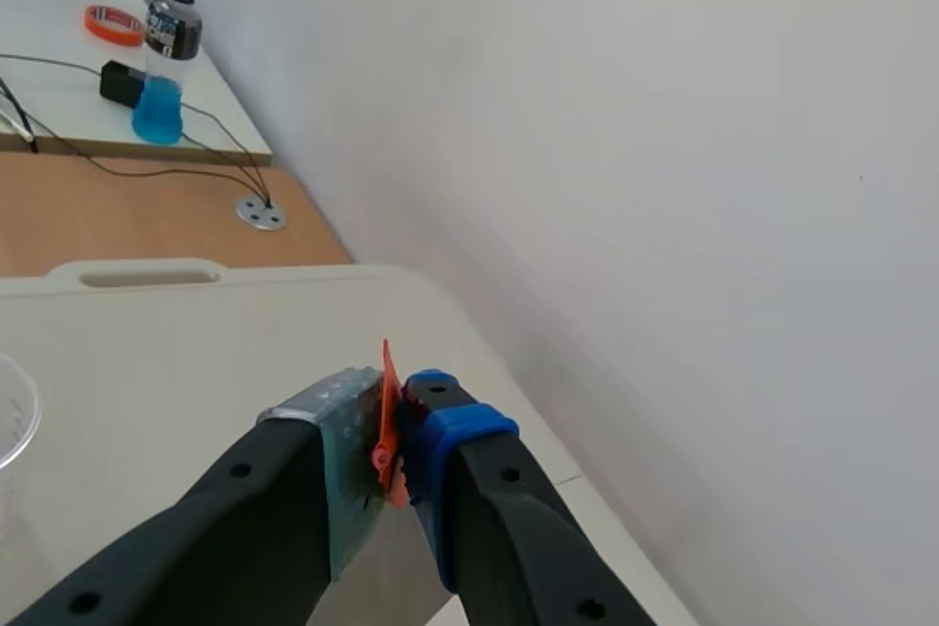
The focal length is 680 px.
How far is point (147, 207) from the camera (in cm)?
87.7
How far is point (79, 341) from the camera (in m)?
0.438
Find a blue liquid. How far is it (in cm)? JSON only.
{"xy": [159, 124], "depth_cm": 96.0}
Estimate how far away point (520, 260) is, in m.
0.771
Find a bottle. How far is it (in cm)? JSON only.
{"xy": [172, 23], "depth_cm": 85.7}
